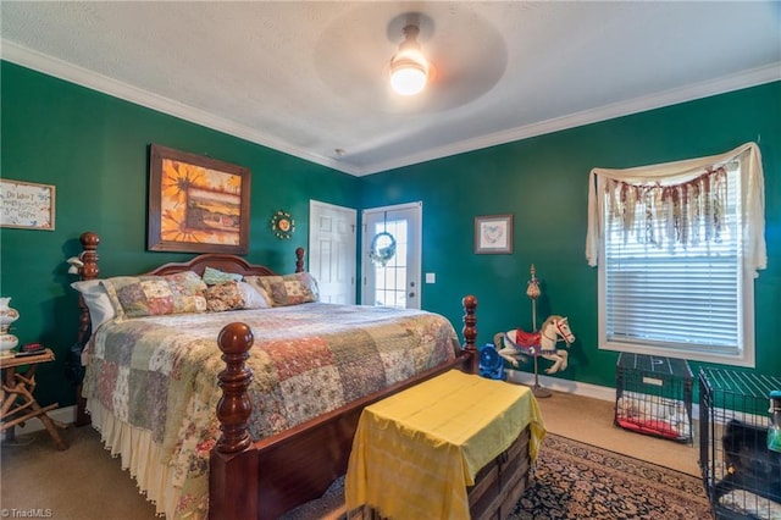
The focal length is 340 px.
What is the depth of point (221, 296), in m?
2.945
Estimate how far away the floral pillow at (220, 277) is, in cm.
326.6
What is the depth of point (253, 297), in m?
3.174
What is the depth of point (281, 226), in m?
4.152
